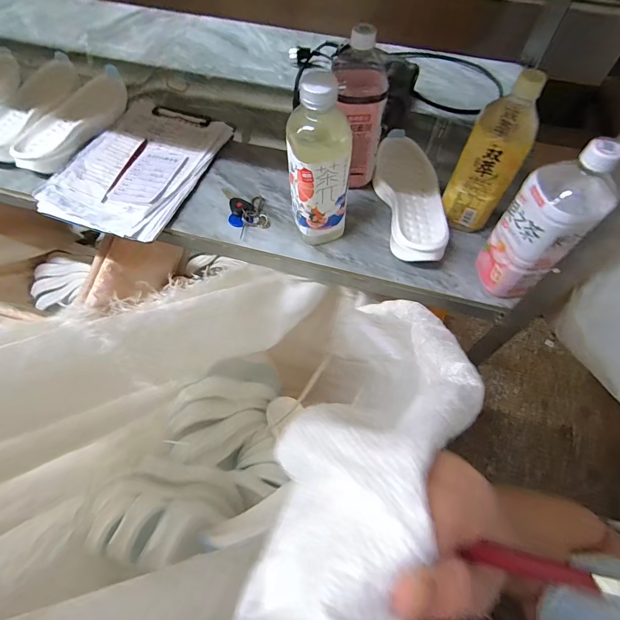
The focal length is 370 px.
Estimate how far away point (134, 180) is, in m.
0.630
